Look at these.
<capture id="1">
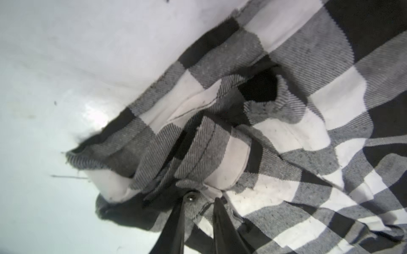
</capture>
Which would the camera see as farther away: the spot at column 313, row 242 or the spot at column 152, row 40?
spot at column 313, row 242
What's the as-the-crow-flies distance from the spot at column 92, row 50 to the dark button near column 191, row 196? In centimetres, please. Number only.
9.3
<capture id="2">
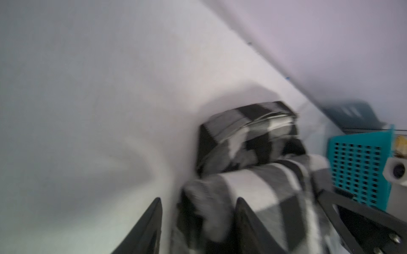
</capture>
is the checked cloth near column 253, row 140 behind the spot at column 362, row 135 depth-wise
no
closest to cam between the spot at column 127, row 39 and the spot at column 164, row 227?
spot at column 127, row 39
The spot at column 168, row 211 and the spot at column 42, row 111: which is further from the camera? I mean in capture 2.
spot at column 168, row 211
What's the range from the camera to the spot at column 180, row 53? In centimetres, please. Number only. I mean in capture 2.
11.9
